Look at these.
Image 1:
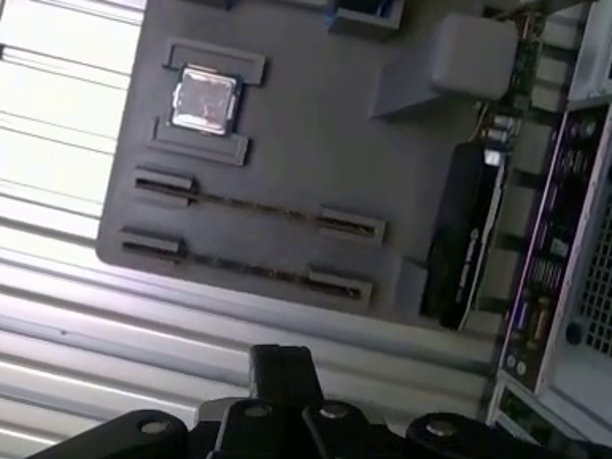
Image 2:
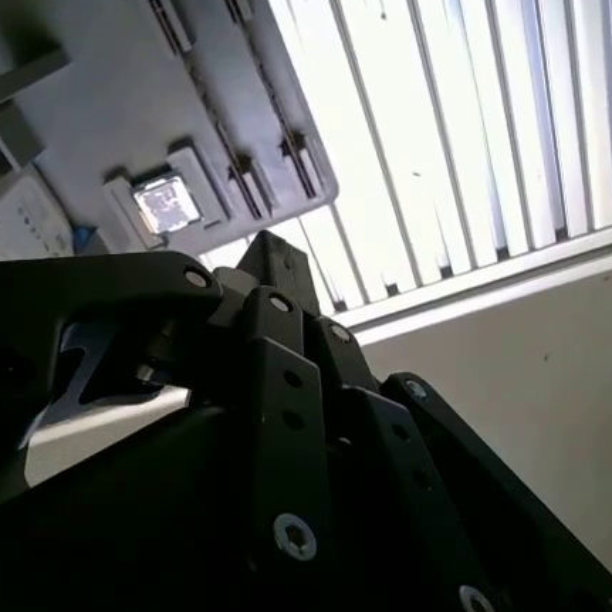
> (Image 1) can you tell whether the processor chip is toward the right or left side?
left
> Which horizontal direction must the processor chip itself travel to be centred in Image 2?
right
